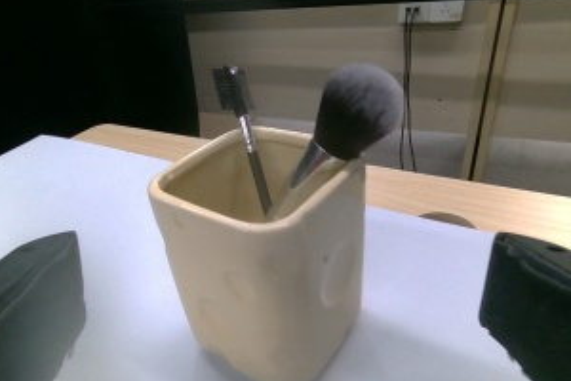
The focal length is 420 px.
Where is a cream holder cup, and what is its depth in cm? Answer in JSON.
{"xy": [267, 275], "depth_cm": 16.3}
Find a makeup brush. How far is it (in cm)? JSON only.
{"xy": [360, 113], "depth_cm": 16.6}
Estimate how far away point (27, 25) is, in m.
0.950
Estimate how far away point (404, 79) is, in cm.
131.7
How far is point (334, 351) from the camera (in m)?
0.217
